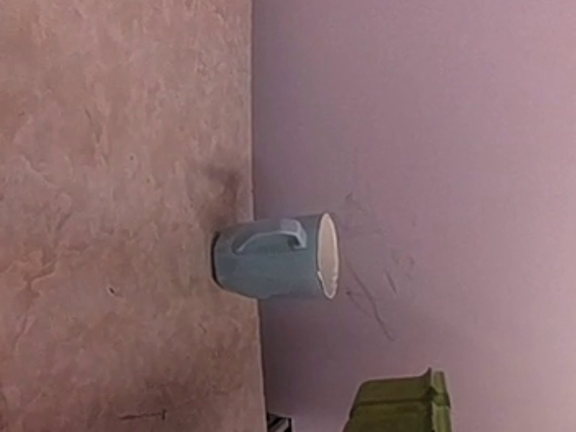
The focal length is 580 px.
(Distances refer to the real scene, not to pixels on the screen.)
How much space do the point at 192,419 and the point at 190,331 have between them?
0.079 metres

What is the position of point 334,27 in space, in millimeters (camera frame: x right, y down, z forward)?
(59, -257, 759)

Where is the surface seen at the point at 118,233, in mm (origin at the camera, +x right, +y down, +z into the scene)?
(-123, 12, 410)

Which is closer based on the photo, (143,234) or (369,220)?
(143,234)

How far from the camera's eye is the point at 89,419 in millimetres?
353

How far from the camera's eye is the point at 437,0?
719 mm

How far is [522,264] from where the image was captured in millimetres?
676

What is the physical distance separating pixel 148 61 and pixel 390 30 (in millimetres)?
392

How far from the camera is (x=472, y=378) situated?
2.259 ft

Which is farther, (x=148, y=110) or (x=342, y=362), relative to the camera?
(x=342, y=362)

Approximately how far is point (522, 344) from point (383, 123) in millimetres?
335

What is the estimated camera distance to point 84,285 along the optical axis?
36.6 cm

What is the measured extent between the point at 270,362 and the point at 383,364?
0.153m

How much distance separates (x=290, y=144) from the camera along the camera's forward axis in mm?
769

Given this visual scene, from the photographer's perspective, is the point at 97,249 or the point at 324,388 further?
the point at 324,388

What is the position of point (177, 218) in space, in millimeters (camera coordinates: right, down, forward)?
(-97, 2, 505)

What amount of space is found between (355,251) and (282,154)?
16.2 cm

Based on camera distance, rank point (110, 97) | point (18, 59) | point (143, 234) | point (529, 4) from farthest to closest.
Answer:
point (529, 4) > point (143, 234) > point (110, 97) > point (18, 59)

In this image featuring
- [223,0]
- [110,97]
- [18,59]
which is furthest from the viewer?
[223,0]

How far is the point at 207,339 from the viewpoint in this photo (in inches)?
21.32

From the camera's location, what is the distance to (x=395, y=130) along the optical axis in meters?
0.729

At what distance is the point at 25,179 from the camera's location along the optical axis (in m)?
0.316

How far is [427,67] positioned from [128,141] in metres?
0.439
